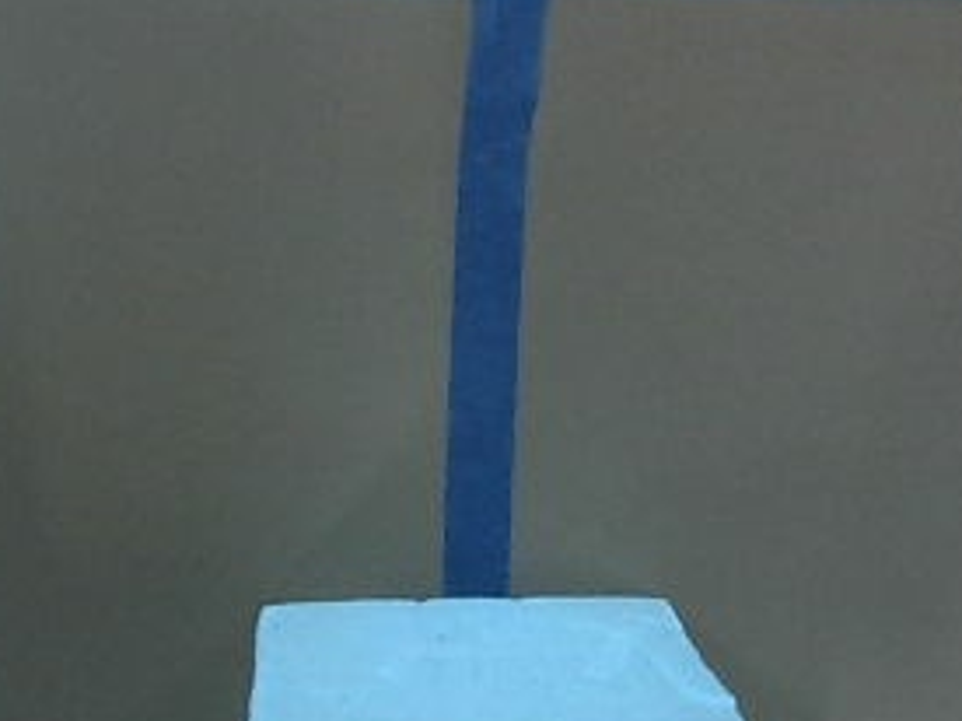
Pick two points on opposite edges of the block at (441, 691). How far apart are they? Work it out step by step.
True size: about 6.0 cm
Endpoints: (254, 686), (733, 701)
Apparent size = sqrt((733 - 254)^2 + (701 - 686)^2) = 479 px
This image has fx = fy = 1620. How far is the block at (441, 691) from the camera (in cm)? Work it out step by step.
Distance = focal length * true size / apparent size = 1620 * 6.0 / 479 = 20.3 cm
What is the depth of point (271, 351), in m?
0.235
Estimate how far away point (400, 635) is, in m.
0.225
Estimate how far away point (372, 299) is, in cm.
23.4
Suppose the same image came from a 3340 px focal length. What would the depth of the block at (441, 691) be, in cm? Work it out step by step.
Distance = focal length * true size / apparent size = 3340 * 6.0 / 479 = 41.8 cm
